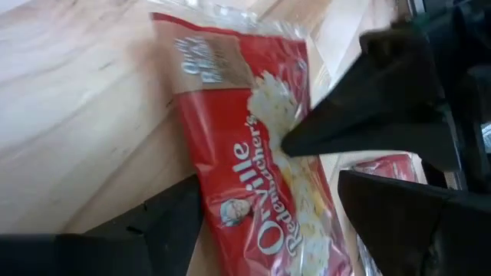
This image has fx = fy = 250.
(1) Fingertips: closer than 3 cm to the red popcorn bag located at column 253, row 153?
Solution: yes
